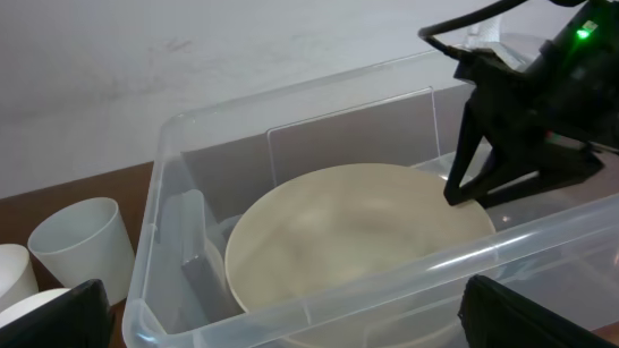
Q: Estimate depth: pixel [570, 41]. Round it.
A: 0.21 meters
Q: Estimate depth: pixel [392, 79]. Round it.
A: 0.38 meters
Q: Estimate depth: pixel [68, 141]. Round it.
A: 0.55 meters
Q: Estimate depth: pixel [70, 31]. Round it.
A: 0.48 meters
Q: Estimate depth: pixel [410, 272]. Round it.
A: 0.16 meters
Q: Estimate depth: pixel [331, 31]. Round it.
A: 0.57 meters
